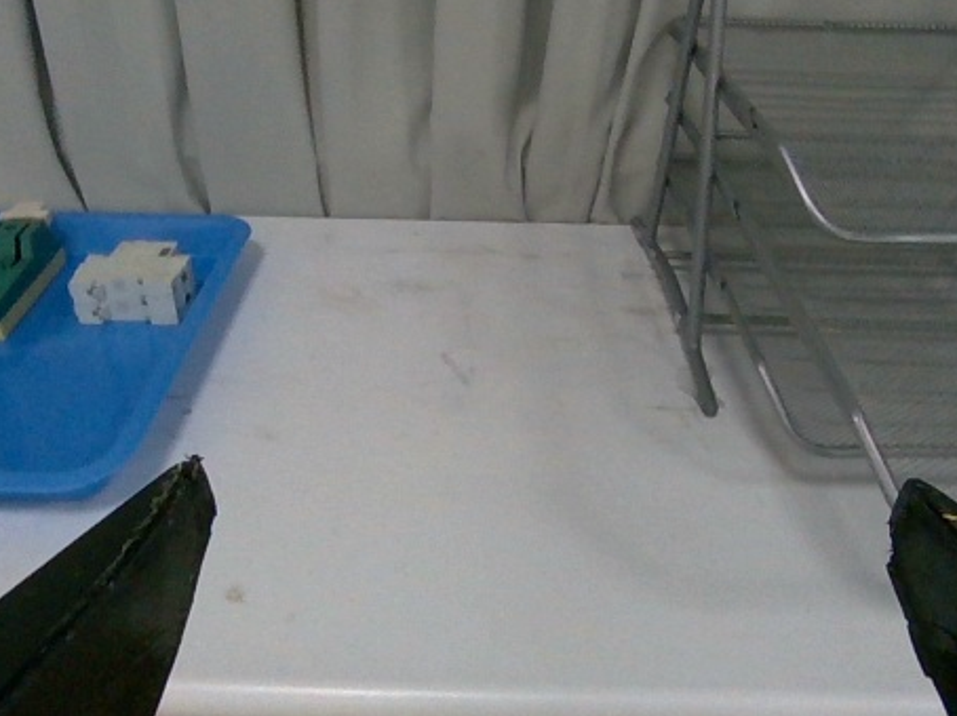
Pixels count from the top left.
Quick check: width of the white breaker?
My estimate is 3.4 inches.

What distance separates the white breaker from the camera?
That's 23.4 inches.

